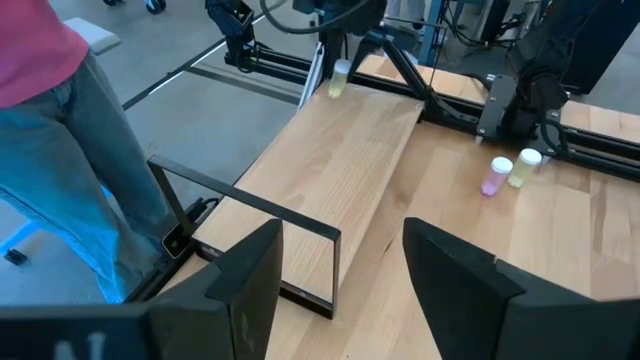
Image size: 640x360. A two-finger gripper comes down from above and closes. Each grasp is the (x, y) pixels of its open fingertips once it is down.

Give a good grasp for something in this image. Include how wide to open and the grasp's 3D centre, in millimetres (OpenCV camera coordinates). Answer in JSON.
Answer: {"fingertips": [[479, 171], [511, 185]], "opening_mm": 47, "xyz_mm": [263, 1, 477]}

